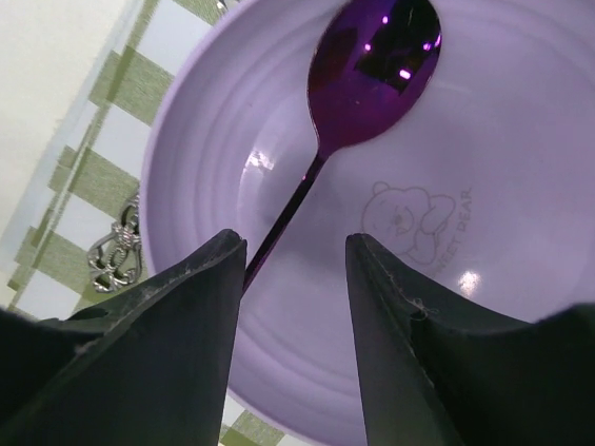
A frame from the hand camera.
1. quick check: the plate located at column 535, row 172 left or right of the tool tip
Right
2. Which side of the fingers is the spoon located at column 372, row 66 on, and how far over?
Right: 2.5 cm
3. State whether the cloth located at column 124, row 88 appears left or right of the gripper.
Left
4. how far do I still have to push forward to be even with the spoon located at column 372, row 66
3.3 cm
